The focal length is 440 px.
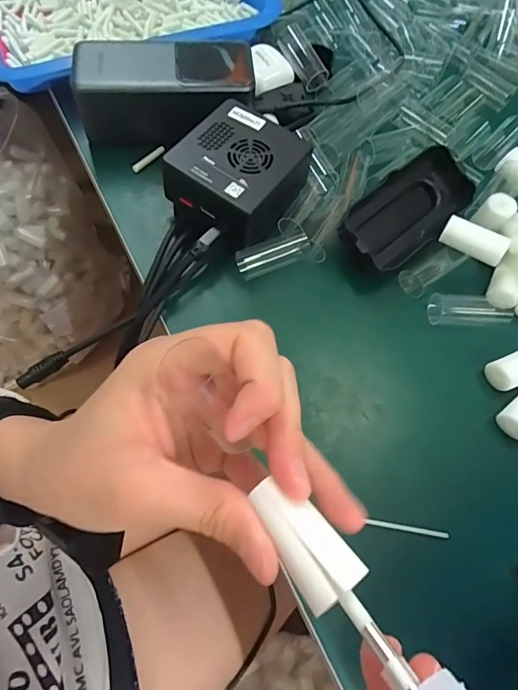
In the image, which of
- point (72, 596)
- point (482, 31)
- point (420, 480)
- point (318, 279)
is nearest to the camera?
point (420, 480)

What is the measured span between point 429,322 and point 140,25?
1.140 ft

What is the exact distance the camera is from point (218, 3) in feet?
1.308

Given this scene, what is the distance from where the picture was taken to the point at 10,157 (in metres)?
0.779

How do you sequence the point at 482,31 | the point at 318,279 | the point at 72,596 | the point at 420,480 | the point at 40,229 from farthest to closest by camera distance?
1. the point at 40,229
2. the point at 482,31
3. the point at 72,596
4. the point at 318,279
5. the point at 420,480

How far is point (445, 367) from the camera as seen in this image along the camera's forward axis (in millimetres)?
302

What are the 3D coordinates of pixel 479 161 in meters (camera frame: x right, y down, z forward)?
(0.180, -0.150, 0.366)

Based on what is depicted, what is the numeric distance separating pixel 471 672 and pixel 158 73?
1.356 feet

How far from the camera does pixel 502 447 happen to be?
0.281 m

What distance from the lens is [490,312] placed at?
1.000 feet

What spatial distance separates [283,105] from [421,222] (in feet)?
0.469

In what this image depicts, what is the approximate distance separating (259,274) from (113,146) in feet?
0.548

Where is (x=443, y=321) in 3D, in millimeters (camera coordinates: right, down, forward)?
(126, -16, 307)

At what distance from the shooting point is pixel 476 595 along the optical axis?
0.251 meters

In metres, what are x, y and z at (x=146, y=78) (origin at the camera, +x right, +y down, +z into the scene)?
(-0.080, -0.188, 0.309)

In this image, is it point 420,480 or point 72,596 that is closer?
point 420,480

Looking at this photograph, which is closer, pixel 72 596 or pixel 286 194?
pixel 286 194

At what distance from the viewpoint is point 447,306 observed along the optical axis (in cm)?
30.7

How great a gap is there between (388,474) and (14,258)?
0.654m

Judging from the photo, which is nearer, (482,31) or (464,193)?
(464,193)

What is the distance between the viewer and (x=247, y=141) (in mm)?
294

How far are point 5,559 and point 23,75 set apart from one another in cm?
36.5

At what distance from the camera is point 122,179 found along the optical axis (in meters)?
0.343
